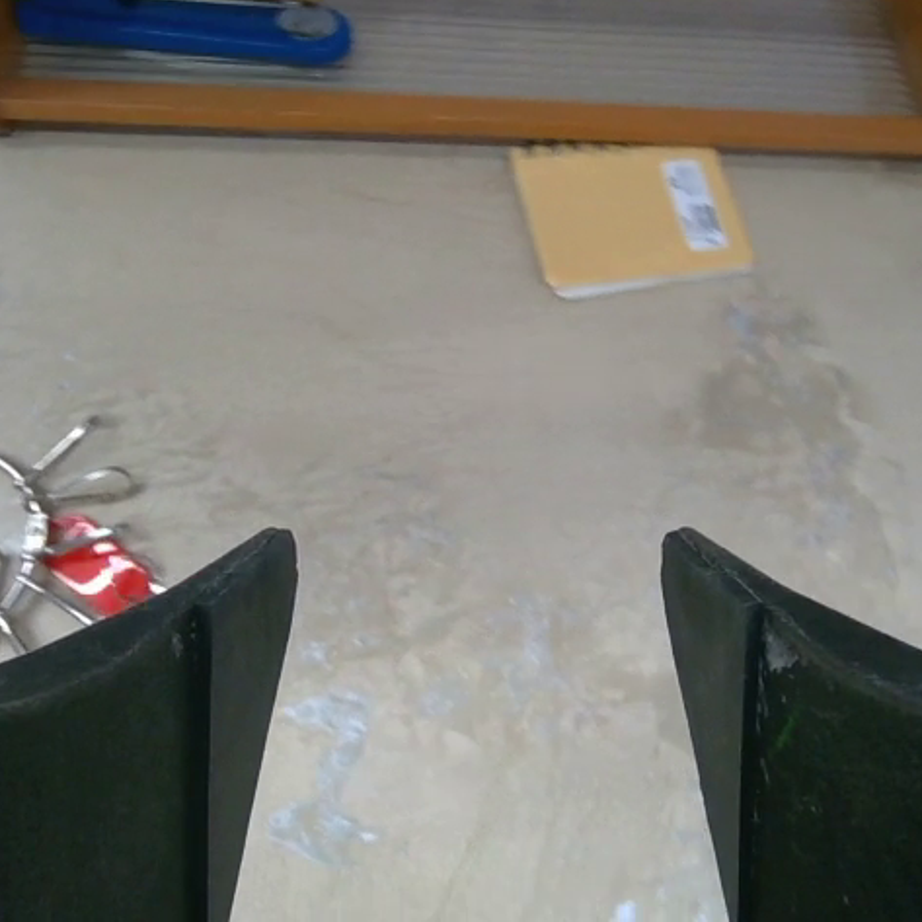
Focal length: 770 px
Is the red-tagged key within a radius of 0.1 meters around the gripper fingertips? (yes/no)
No
